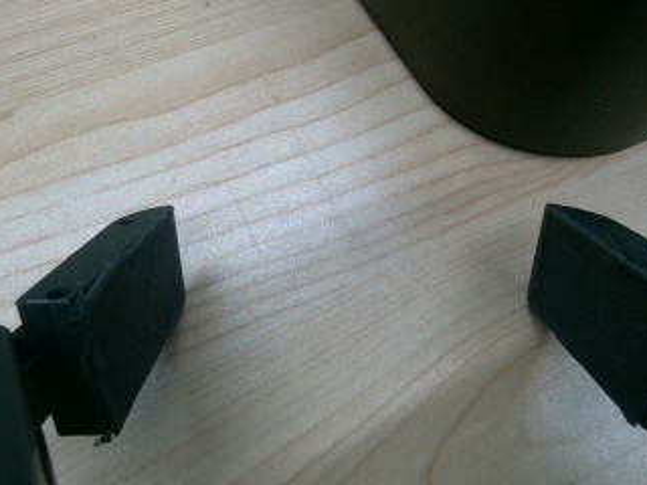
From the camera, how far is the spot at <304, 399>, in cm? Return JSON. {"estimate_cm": 9.2}
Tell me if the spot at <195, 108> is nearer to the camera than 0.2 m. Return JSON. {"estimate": true}
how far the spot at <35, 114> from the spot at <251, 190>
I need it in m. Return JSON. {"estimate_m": 0.067}
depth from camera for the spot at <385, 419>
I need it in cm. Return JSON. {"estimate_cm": 9.0}
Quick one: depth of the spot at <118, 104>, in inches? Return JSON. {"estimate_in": 4.9}
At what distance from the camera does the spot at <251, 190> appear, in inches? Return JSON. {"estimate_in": 4.4}
